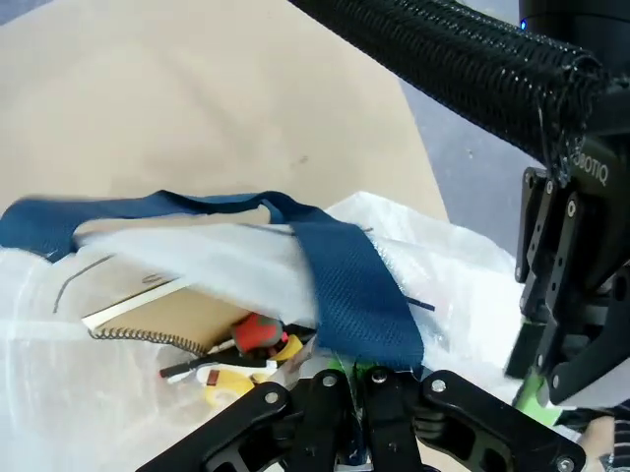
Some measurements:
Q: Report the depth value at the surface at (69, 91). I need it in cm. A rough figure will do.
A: 31
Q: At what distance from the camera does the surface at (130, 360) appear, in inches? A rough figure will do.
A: 13
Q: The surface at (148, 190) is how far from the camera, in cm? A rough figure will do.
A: 34
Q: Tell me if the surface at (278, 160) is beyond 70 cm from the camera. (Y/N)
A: N
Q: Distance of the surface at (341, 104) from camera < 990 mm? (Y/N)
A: Y
